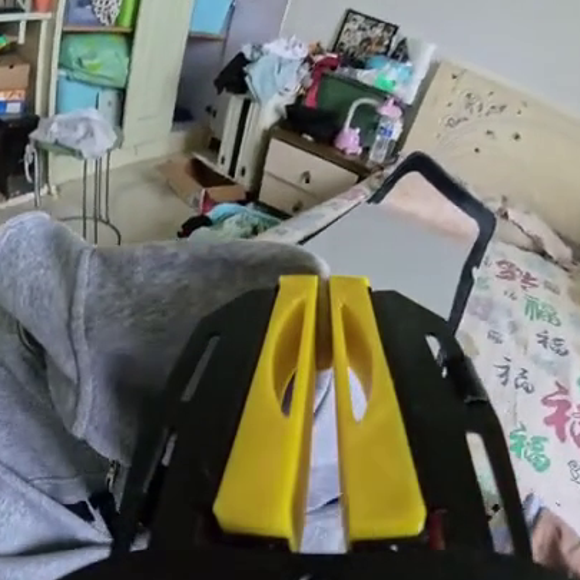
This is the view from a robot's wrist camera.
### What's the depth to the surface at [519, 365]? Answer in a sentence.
The distance between the lens and the surface at [519, 365] is 922 millimeters.

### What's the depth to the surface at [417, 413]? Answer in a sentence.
The distance between the lens and the surface at [417, 413] is 75 millimeters.

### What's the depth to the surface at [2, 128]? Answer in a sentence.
The distance between the lens and the surface at [2, 128] is 1599 millimeters.

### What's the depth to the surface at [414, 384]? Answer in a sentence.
The distance between the lens and the surface at [414, 384] is 81 millimeters.

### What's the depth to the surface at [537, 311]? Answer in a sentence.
The distance between the lens and the surface at [537, 311] is 1188 millimeters.

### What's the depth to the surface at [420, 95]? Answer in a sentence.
The distance between the lens and the surface at [420, 95] is 2014 millimeters.

